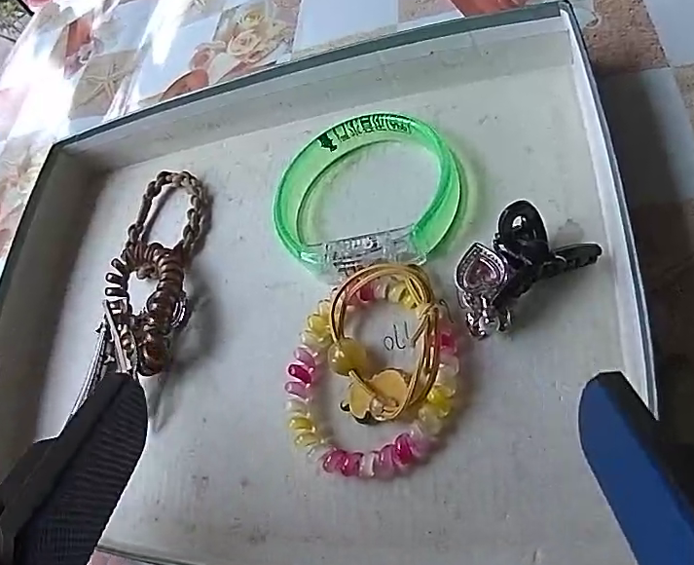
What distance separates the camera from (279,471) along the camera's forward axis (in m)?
0.209

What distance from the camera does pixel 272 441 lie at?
8.48 inches

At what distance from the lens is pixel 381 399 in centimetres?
19.7

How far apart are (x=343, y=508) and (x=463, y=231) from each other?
109 millimetres

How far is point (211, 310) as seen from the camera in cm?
25.3

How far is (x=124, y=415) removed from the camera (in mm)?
106

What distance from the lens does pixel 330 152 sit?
10.13 inches

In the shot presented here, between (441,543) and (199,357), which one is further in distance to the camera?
(199,357)

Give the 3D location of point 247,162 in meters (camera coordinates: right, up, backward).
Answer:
(-0.049, 0.058, -0.287)

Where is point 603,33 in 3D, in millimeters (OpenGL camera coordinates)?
(118, 111, -238)

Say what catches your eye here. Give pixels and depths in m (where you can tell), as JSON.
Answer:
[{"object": "shallow white tray", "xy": [620, 257]}, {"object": "heart charm", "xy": [482, 275], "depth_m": 0.202}, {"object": "green bangle", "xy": [377, 189]}]

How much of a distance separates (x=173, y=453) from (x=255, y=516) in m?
0.047

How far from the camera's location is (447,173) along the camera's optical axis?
218mm

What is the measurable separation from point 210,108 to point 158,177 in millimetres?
46

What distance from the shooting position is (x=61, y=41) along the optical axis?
17.69 inches

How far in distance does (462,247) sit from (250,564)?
0.140 m

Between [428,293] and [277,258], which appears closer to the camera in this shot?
[428,293]

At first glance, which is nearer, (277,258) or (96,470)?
(96,470)
